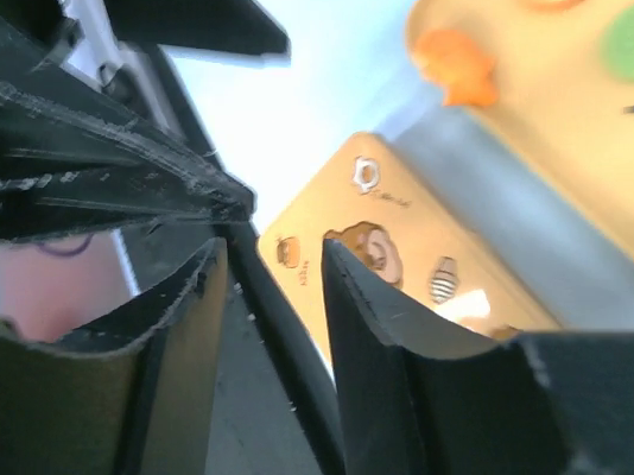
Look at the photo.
If I push the fish-shaped orange biscuit from its right side, will it move away from the centre or toward the centre of the photo?
toward the centre
In standard image coordinates, is the x value of the fish-shaped orange biscuit greater than half the image width?
yes
